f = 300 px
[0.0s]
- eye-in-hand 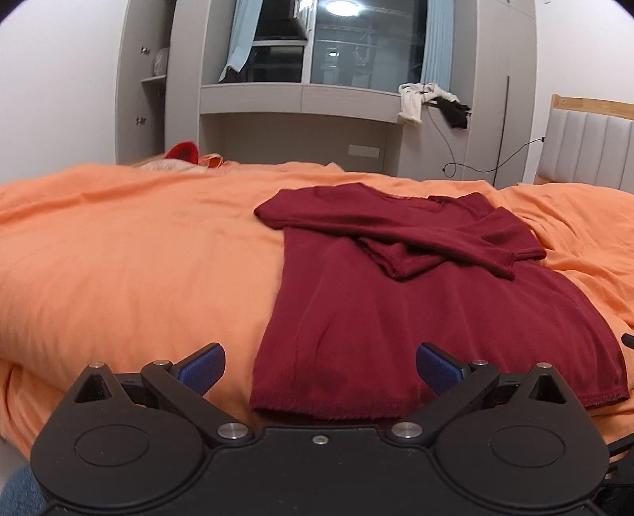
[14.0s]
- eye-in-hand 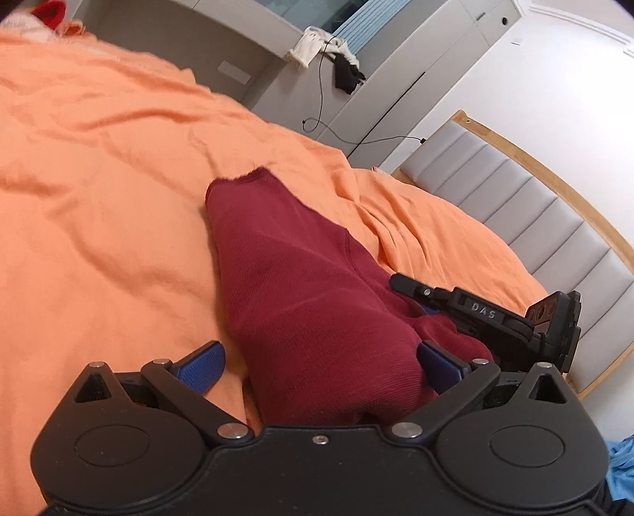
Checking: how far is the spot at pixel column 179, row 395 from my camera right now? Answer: The depth is 0.073 meters.
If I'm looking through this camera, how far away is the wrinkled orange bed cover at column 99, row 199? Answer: 0.151 meters or so.
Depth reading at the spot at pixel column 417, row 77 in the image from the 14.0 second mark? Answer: The spot at pixel column 417, row 77 in the image from the 14.0 second mark sits about 1.647 meters away.
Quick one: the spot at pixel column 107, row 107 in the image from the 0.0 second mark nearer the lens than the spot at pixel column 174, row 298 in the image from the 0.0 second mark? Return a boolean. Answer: False
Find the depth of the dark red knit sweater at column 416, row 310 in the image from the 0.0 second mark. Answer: Its depth is about 0.230 meters.
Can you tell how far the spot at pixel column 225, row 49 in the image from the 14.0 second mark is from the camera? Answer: The depth is 1.541 meters.
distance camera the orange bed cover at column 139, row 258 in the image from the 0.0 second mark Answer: The orange bed cover at column 139, row 258 in the image from the 0.0 second mark sits about 0.231 meters away.
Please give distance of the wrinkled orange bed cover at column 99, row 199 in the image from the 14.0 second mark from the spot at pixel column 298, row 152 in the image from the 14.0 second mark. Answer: Around 0.471 meters, point to point.
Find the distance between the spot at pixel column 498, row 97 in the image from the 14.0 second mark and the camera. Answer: About 1.467 meters.
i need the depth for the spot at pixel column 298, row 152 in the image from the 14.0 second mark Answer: Approximately 0.567 meters.
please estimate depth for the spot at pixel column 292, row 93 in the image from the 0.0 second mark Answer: The camera is 1.625 meters from the spot at pixel column 292, row 93 in the image from the 0.0 second mark.
